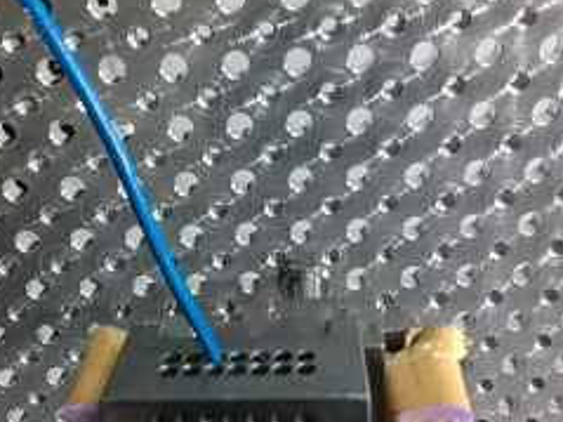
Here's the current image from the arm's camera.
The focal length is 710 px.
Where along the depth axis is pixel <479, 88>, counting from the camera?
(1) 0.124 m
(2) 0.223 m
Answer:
2
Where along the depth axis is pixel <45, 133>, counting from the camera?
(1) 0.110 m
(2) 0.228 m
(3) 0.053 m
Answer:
2
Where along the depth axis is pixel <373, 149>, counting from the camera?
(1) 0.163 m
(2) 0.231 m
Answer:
2
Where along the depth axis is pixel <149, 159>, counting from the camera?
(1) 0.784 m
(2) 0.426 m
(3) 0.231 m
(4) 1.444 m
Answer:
3
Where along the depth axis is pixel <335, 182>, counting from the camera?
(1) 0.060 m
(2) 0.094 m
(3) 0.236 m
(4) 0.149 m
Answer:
3
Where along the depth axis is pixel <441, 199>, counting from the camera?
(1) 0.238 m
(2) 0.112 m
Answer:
1
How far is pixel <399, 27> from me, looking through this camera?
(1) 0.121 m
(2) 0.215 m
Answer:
2
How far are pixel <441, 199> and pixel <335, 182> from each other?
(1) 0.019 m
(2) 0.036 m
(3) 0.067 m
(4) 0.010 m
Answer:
2
